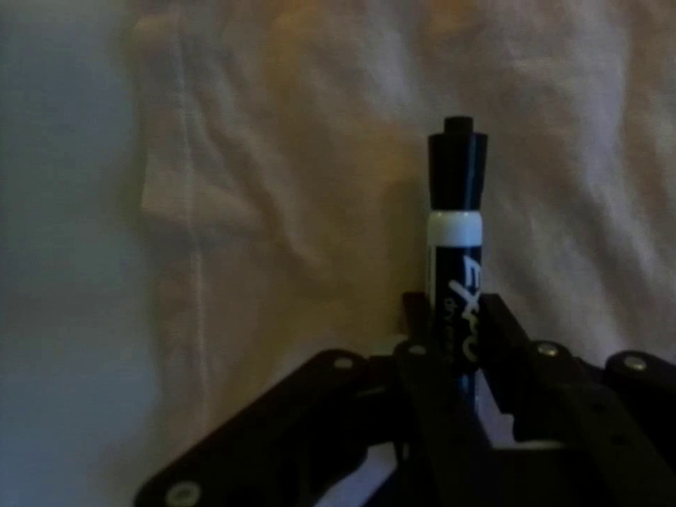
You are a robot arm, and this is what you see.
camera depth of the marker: 15 cm
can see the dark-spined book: NO
